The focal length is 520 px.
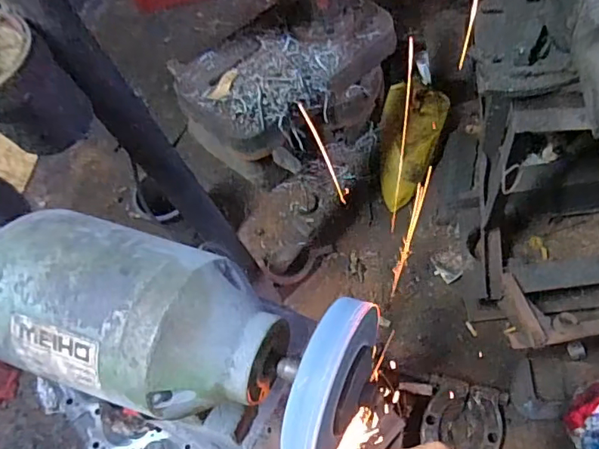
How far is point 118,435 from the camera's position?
118.5 centimetres

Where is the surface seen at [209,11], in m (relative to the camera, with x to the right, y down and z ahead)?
(-0.296, -0.744, 2.059)

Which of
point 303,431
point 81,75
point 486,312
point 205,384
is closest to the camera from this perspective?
point 303,431

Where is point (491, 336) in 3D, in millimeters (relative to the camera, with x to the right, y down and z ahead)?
(490, 288, 1237)

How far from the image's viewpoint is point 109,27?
2.28m

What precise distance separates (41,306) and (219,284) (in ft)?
0.38

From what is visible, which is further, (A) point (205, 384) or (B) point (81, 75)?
(B) point (81, 75)

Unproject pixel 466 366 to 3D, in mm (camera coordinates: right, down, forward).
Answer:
(416, 355, 1209)

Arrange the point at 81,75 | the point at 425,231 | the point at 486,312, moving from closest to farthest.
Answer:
the point at 81,75 → the point at 486,312 → the point at 425,231

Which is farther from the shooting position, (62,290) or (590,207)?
(590,207)

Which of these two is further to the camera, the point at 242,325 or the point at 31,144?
the point at 31,144

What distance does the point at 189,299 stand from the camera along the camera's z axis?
36.7 centimetres

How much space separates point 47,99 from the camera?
0.65m

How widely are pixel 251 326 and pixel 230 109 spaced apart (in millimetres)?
1091

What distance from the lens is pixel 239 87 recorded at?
141.3 centimetres

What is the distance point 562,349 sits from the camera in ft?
3.85

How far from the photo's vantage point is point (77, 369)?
37.8 centimetres

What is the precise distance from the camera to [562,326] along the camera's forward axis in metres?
1.00

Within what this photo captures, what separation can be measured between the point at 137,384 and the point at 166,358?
25 mm

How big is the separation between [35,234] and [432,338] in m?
1.06

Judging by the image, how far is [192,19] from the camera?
2.05 metres

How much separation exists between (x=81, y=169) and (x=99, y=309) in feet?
5.17

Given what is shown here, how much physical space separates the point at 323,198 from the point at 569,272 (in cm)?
71.2
